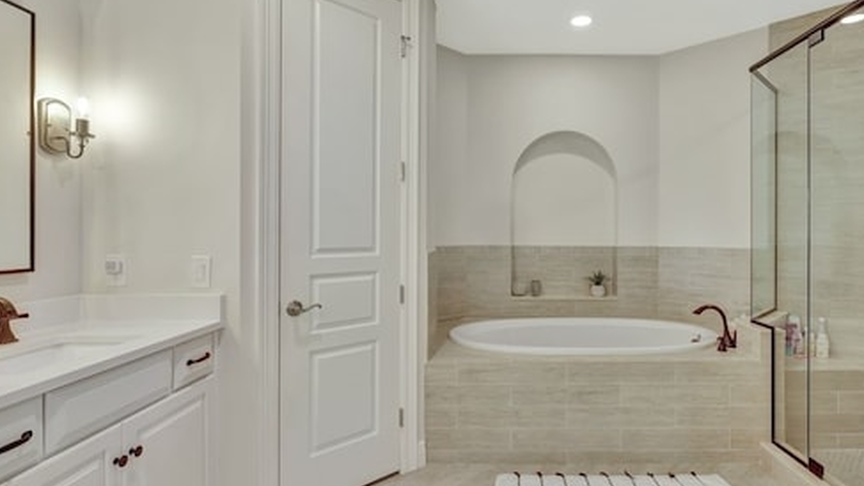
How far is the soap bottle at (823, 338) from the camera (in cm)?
272.7
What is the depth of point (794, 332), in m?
2.78
